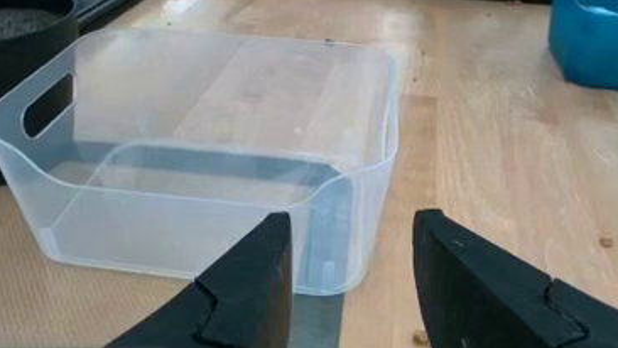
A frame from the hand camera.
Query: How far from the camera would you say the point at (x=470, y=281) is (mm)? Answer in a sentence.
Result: Relative to the camera, the point at (x=470, y=281) sits at a depth of 81 mm.
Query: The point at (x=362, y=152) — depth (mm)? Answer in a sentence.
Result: By my estimate, the point at (x=362, y=152) is 377 mm from the camera.
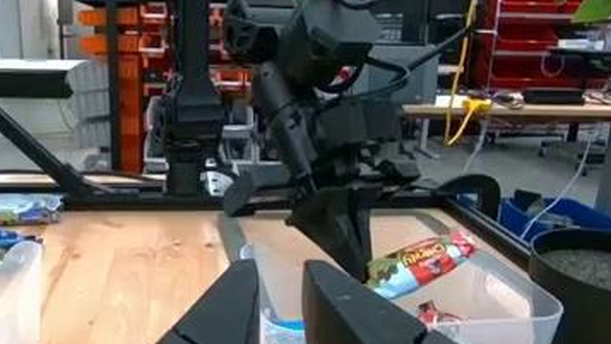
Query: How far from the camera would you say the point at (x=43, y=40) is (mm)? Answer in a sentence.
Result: Relative to the camera, the point at (x=43, y=40) sits at a depth of 4518 mm.
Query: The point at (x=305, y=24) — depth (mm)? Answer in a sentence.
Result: By my estimate, the point at (x=305, y=24) is 430 mm from the camera.
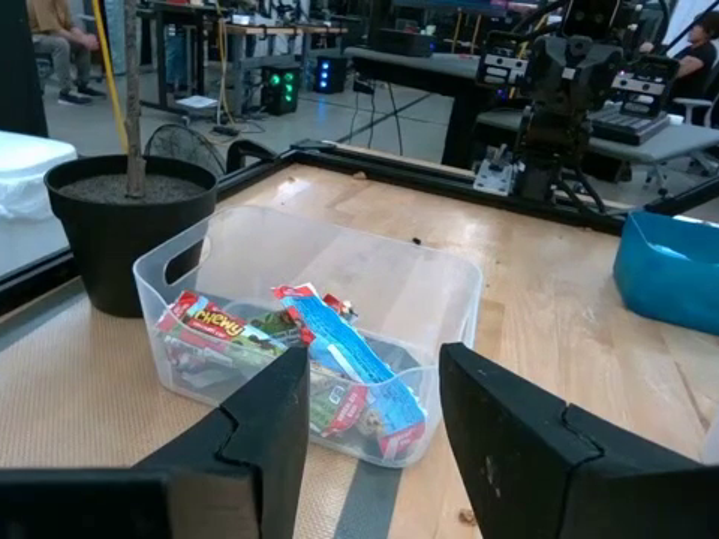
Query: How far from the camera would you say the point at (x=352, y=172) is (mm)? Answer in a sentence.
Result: Relative to the camera, the point at (x=352, y=172) sits at a depth of 755 mm.
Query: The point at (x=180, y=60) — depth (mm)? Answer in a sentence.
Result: By my estimate, the point at (x=180, y=60) is 3597 mm from the camera.
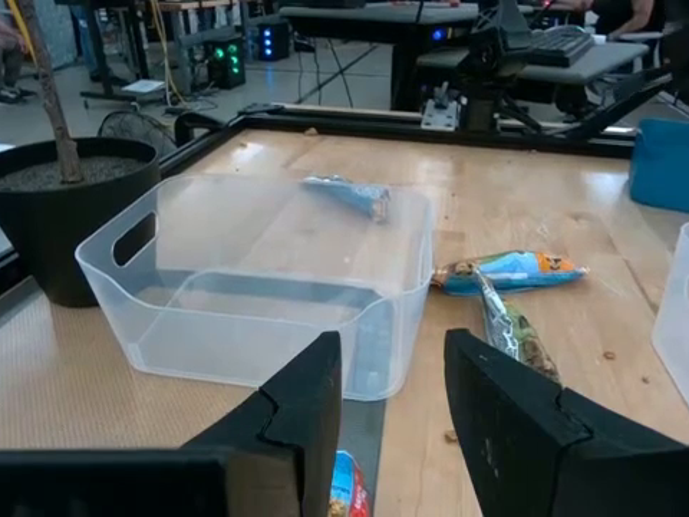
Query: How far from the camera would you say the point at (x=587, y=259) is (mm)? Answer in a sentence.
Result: Relative to the camera, the point at (x=587, y=259) sits at a depth of 409 mm.
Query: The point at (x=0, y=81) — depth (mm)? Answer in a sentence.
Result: By my estimate, the point at (x=0, y=81) is 3403 mm from the camera.
